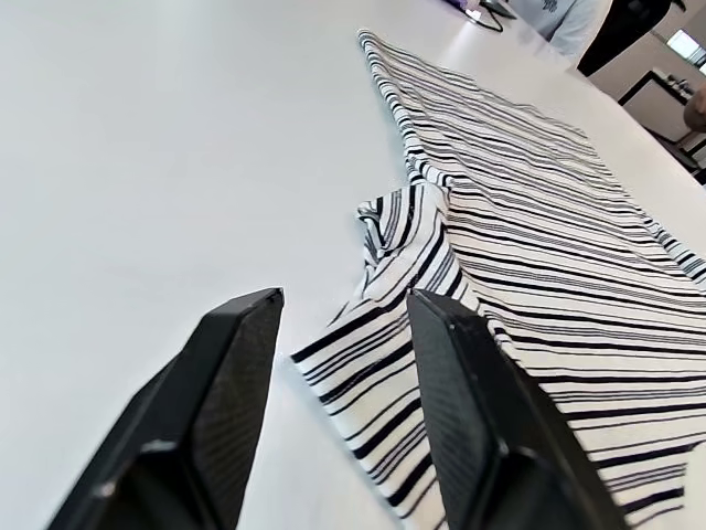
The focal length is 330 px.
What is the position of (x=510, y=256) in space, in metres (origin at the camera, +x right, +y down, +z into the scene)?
(0.097, -0.017, 0.210)

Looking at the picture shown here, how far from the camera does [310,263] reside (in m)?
0.15

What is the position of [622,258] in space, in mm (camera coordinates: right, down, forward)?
(220, -21, 276)

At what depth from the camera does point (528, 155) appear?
319 millimetres

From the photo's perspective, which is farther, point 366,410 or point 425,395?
point 366,410

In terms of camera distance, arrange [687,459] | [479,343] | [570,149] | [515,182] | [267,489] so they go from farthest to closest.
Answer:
[570,149], [515,182], [687,459], [267,489], [479,343]

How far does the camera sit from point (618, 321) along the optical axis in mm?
215

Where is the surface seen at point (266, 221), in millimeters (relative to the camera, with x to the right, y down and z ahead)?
(-42, -29, 156)

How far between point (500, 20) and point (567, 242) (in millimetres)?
693

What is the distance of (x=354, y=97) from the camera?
0.25 metres

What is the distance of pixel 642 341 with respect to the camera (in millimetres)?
213

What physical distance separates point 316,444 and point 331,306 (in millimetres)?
53

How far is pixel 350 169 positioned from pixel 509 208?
0.412 ft

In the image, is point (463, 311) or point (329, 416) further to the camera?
point (329, 416)

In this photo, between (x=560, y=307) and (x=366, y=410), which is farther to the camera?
(x=560, y=307)

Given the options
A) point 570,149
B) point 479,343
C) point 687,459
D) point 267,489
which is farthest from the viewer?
point 570,149

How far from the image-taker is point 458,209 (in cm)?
21.6

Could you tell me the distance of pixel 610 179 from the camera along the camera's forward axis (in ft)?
1.24

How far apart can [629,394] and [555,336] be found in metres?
0.05

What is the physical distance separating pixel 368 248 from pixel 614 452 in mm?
148

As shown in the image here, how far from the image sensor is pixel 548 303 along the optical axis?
7.80 inches

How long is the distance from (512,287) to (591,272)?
92 millimetres

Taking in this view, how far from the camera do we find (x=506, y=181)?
10.65 inches
